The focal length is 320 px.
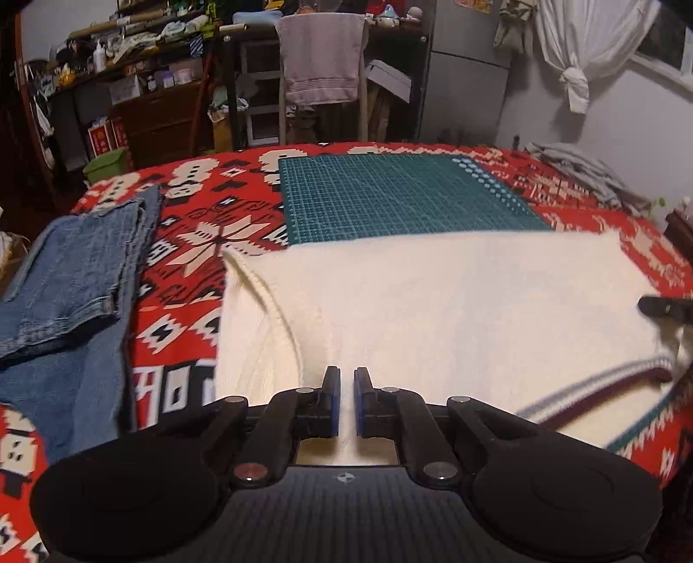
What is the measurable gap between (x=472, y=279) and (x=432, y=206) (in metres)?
0.135

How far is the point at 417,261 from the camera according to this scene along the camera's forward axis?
0.773ft

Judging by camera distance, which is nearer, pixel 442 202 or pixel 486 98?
pixel 442 202

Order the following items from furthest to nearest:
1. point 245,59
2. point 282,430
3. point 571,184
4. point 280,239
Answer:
1. point 245,59
2. point 571,184
3. point 280,239
4. point 282,430

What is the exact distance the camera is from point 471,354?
181 millimetres

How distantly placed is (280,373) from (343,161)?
1.085ft

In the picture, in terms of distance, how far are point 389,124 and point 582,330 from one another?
1726 millimetres

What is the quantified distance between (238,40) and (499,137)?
155.1cm

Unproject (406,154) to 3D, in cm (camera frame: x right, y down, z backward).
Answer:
(8.8, -21.9, -43.9)

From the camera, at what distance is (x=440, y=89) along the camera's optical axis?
1.325m

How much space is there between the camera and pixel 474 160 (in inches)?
17.57

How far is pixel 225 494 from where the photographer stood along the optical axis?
0.052 meters

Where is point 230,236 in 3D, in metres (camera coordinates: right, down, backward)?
(-0.107, -0.061, -0.279)

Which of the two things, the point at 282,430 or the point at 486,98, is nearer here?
the point at 282,430

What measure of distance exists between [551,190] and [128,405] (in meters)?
0.562

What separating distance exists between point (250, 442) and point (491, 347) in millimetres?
161

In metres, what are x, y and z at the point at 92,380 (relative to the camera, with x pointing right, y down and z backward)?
(-0.151, 0.046, -0.142)

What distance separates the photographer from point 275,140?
1.691 m

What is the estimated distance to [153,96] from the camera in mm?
1156

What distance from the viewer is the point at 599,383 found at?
161 millimetres

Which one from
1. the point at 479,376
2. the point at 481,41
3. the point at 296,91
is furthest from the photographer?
the point at 481,41

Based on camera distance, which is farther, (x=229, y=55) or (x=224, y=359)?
(x=229, y=55)

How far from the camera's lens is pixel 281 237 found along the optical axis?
281 millimetres
